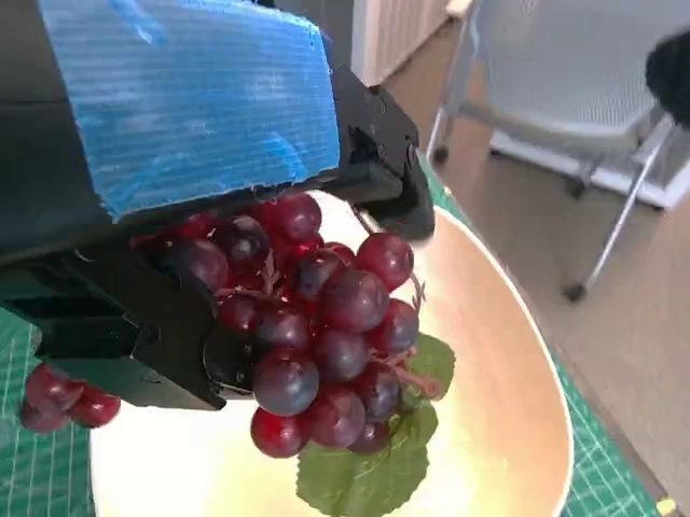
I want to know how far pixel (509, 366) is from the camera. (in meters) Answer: 0.249
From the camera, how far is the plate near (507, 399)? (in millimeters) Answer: 244
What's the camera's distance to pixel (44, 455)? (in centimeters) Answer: 23.5
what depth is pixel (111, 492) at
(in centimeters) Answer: 18.2
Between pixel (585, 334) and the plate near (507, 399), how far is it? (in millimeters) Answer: 1040
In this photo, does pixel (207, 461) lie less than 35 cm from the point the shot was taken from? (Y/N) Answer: Y
